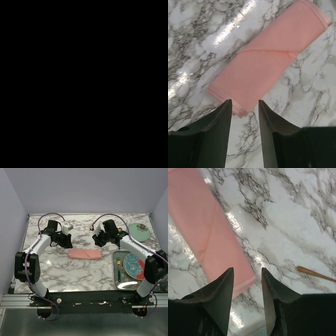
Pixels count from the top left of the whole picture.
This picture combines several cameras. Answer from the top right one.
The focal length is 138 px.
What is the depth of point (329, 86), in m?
0.336
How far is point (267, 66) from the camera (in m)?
0.239
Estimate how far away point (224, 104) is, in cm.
12.7
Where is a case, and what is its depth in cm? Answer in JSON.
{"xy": [270, 66], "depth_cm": 24.1}
